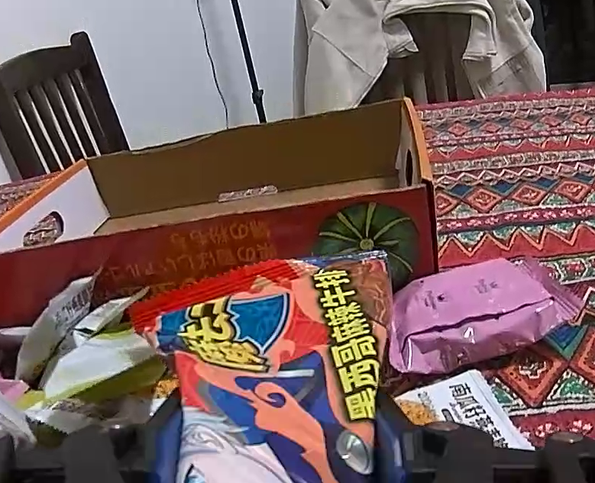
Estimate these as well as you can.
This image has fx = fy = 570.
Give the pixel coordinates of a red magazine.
No red magazine visible
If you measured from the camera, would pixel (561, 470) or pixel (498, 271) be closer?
Pixel (561, 470)
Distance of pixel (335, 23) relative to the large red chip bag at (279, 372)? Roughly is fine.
Roughly 1206 mm
